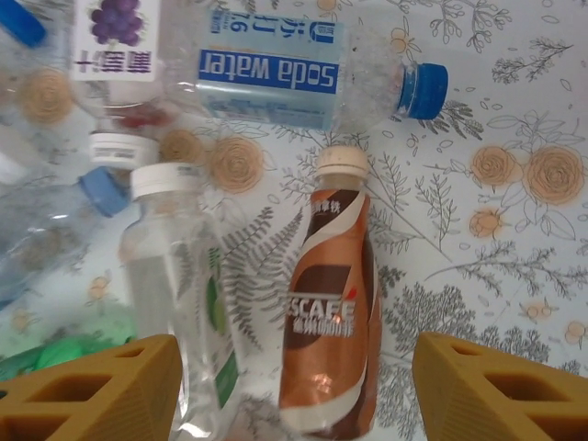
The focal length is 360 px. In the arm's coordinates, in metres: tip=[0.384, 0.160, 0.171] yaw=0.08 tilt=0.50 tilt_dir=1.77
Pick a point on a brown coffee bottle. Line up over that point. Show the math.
Brown coffee bottle: at (331, 322)
Where the gripper would land: (309, 288)
Offset right in the picture ≈ 0.012 m
Offset up in the picture ≈ -0.017 m
Picture right, in the arm's axes = (cos(yaw), sin(yaw)) = (cos(0.08), sin(0.08)) = (0.997, 0.080)
Picture up, in the arm's axes = (-sin(yaw), cos(yaw)) = (-0.080, 0.997)
Move = offset right × picture right + offset up × picture up = 0.012 × (0.997, 0.080) + (-0.017) × (-0.080, 0.997) = (0.013, -0.016) m
Goal = tip + move = (0.384, 0.160) + (0.013, -0.016) = (0.397, 0.144) m
Length of the move = √(0.013² + (-0.016)²) = 0.021 m
Already lined up (within 0.02 m)? 0.021 ≥ 0.02, so no
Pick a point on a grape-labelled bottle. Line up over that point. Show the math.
Grape-labelled bottle: at (115, 37)
Where the gripper would land: (309, 288)
Offset right in the picture ≈ -0.114 m
Offset up in the picture ≈ 0.149 m
Picture right, in the arm's axes = (cos(yaw), sin(yaw)) = (cos(0.08), sin(0.08)) = (0.997, 0.080)
Picture up, in the arm's axes = (-sin(yaw), cos(yaw)) = (-0.080, 0.997)
Move = offset right × picture right + offset up × picture up = -0.114 × (0.997, 0.080) + 0.149 × (-0.080, 0.997) = (-0.126, 0.139) m
Goal = tip + move = (0.384, 0.160) + (-0.126, 0.139) = (0.258, 0.299) m
Length of the move = √((-0.126)² + 0.139²) = 0.188 m
Already lined up (within 0.02 m)? 0.188 ≥ 0.02, so no
